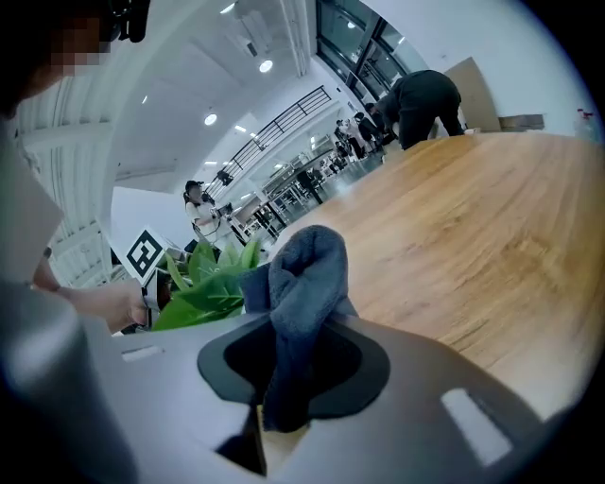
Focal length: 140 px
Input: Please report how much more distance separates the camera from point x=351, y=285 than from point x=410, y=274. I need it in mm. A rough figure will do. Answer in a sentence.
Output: Relative to the camera, point x=351, y=285 is deeper than point x=410, y=274 by 60 millimetres.
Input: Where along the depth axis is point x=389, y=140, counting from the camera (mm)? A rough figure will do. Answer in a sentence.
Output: Along the camera's viewing axis, point x=389, y=140 is 2354 millimetres out.
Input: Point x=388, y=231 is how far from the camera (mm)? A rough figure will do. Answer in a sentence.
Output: The estimated depth of point x=388, y=231 from the camera is 270 millimetres.
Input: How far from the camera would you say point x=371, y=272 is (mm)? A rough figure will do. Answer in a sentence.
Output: The depth of point x=371, y=272 is 219 millimetres.
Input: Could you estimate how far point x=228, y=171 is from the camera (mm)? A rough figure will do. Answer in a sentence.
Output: The distance from the camera to point x=228, y=171 comes out to 6606 millimetres.
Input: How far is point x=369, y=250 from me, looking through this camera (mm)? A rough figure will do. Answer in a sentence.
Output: The distance from the camera to point x=369, y=250 is 264 millimetres.
